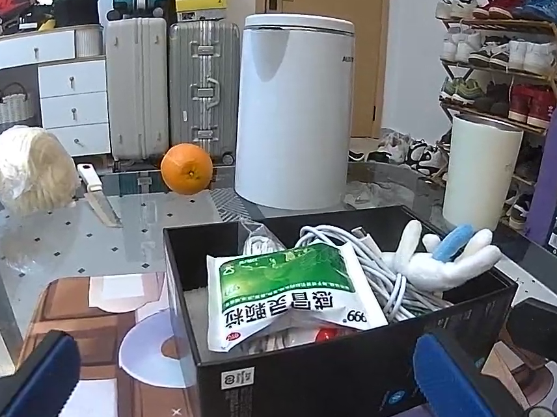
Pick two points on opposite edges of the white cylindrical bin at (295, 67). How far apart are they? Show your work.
True size ≈ 13.3 cm
Edges: (238, 109), (350, 115)
Size in pixels = √((350 - 238)² + (115 - 109)²) = 112 px
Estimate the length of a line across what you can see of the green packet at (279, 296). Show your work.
True size ≈ 7.8 cm
Edges: (209, 305), (369, 285)
Size in pixels = √((369 - 209)² + (305 - 285)²) = 161 px
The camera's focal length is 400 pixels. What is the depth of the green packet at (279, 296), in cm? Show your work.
Distance = focal length × true size / size in pixels = 400 × 7.8 / 161 = 19.4 cm
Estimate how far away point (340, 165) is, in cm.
48.2
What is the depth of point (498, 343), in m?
0.243
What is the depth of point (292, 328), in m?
0.176
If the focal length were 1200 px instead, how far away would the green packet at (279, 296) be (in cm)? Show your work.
Distance = focal length × true size / size in pixels = 1200 × 7.8 / 161 = 58.1 cm
